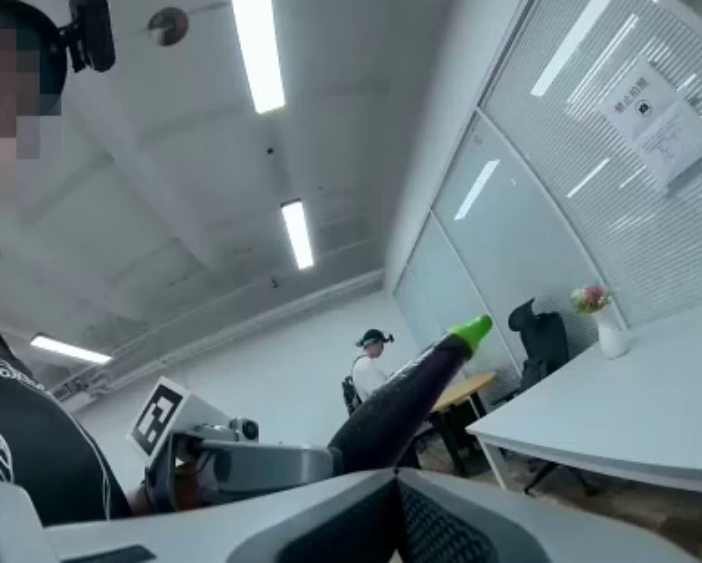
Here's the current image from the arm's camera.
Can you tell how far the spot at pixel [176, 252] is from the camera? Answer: 154.7 in
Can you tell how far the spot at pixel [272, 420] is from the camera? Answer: 159.8 in
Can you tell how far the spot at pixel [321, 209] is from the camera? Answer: 166.6 in
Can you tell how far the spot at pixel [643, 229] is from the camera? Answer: 33.3 in
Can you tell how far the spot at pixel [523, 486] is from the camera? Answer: 51.6 in
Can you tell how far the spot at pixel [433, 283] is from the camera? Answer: 125.5 in
